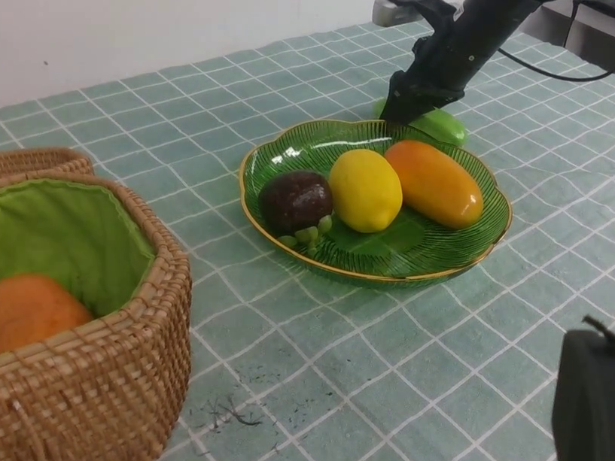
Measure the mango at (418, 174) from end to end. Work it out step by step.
Real size: about 10.4 cm
Edge pixels: (385, 154), (481, 213)
Apparent size = sqrt((481 - 385)^2 + (213 - 154)^2) = 113 px
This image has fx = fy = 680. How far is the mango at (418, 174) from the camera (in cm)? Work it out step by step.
Depth = focal length * real size / apparent size = 680 * 10.4 / 113 = 62.6 cm
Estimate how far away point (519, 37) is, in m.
1.08
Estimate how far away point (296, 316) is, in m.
0.51
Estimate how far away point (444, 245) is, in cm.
60.2
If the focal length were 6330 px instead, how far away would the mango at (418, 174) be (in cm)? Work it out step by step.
Depth = focal length * real size / apparent size = 6330 * 10.4 / 113 = 582.6 cm
